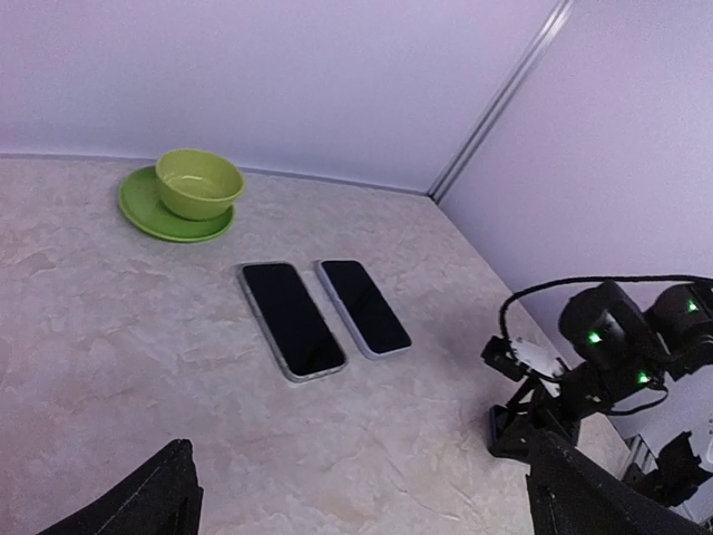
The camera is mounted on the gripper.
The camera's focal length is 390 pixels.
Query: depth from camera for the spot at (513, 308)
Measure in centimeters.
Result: 70.8 centimeters
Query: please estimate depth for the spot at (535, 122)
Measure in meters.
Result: 0.772 meters
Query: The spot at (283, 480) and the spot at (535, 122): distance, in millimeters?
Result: 829 millimeters
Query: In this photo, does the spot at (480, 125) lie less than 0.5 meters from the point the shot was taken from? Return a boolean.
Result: false
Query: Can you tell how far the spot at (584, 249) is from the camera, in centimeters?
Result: 70.8 centimeters
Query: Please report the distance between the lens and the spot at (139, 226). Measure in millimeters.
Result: 383 millimeters
